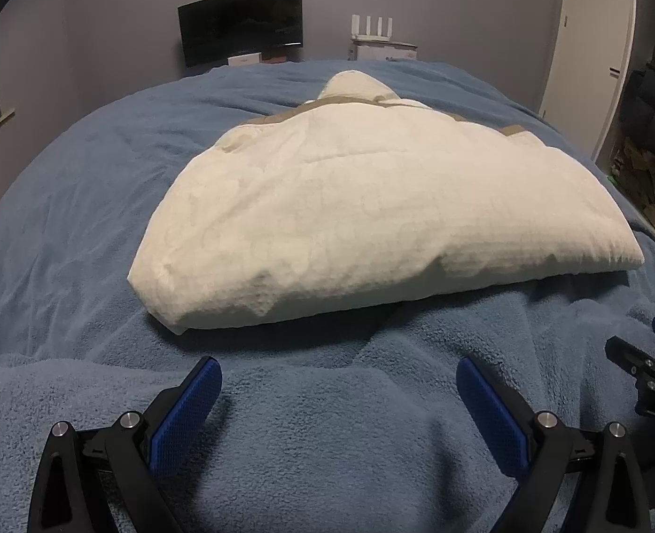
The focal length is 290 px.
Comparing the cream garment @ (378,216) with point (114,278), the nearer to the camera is the cream garment @ (378,216).
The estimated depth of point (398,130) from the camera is 9.9 inches.
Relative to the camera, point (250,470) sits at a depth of 4.5 inches.
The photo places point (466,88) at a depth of 21.9 inches.
